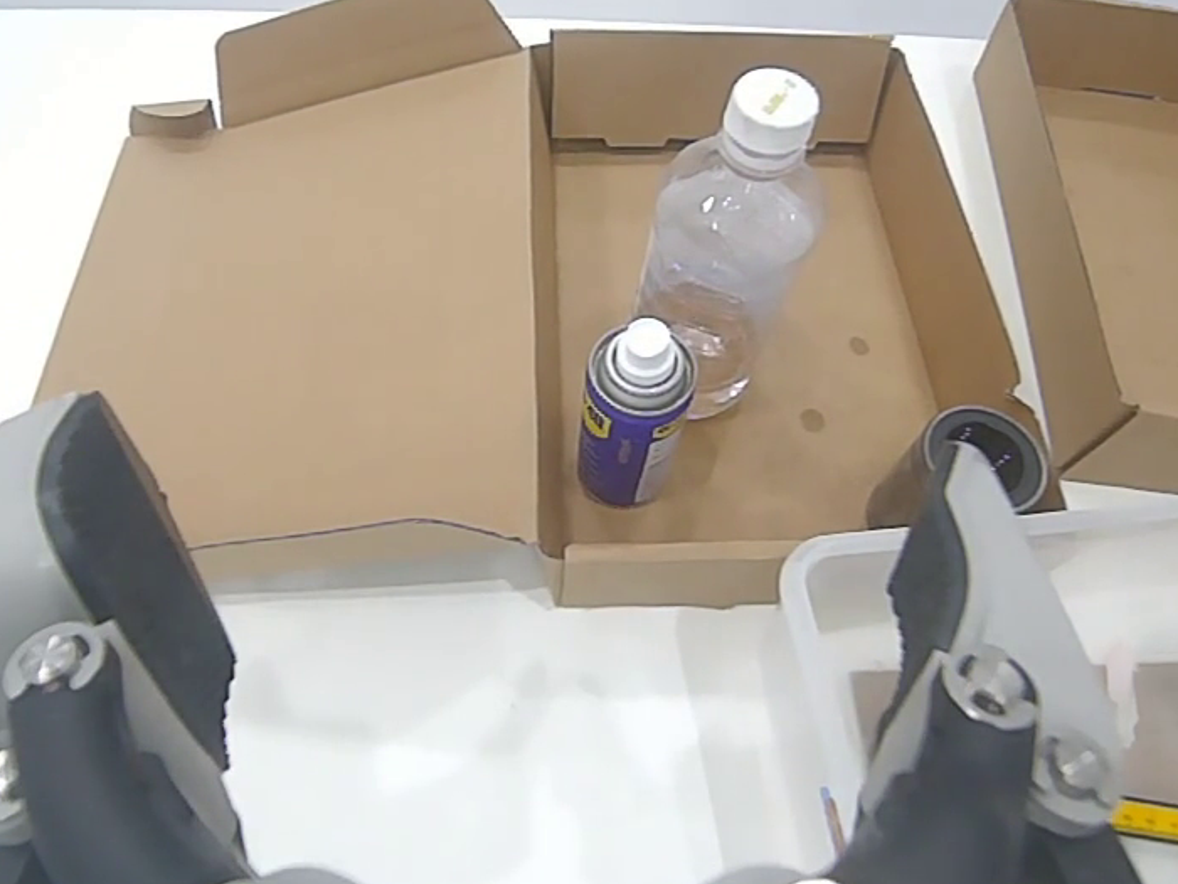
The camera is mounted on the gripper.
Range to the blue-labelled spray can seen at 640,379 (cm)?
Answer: The blue-labelled spray can seen at 640,379 sits 31.3 centimetres from the camera.
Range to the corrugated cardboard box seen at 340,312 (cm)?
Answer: The corrugated cardboard box seen at 340,312 sits 40.8 centimetres from the camera.
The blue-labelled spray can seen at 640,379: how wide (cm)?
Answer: From the image, the width of the blue-labelled spray can seen at 640,379 is estimated at 4.0 centimetres.
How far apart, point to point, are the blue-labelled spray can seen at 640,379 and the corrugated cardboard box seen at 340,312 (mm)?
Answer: In the real scene, the blue-labelled spray can seen at 640,379 and the corrugated cardboard box seen at 340,312 are separated by 172 millimetres, point to point.
